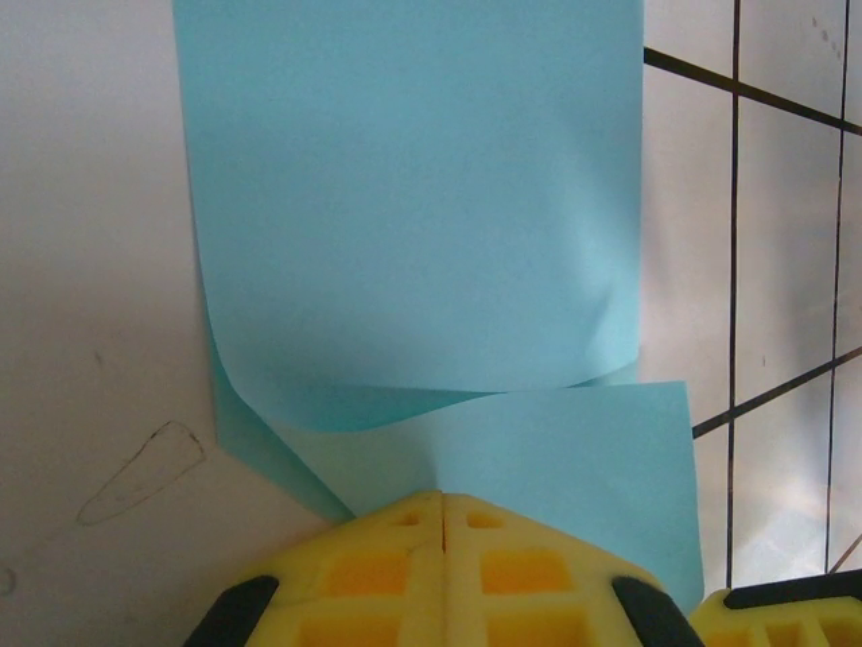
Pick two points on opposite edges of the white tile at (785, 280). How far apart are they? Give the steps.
Actual span ≈ 9.5 cm
Endpoints: (783, 381), (789, 115)
Span in the image = √((789 - 783)² + (381 - 115)²) = 266 px
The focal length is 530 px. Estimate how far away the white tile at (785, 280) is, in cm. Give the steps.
Distance = focal length · actual span / span in the image = 530 · 9.5 / 266 = 18.9 cm
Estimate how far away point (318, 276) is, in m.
0.079
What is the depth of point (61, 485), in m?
0.061
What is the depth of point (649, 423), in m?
0.134
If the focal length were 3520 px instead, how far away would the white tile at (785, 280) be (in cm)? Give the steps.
Distance = focal length · actual span / span in the image = 3520 · 9.5 / 266 = 125.7 cm
